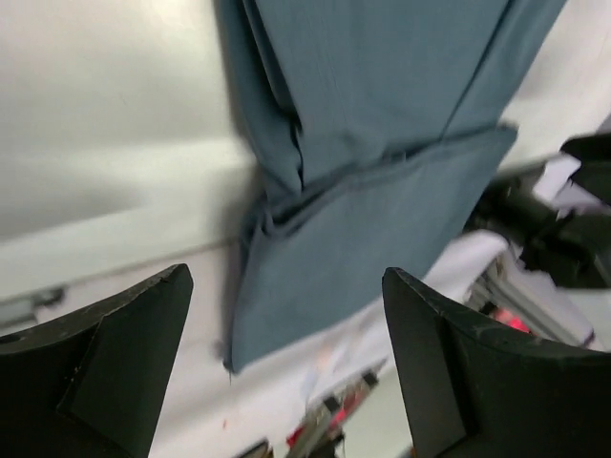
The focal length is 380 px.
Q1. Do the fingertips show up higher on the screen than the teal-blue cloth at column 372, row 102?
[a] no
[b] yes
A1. [a]

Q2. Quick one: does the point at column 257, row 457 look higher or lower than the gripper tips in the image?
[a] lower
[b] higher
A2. [a]

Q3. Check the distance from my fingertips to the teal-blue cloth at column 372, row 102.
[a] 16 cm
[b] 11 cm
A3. [b]

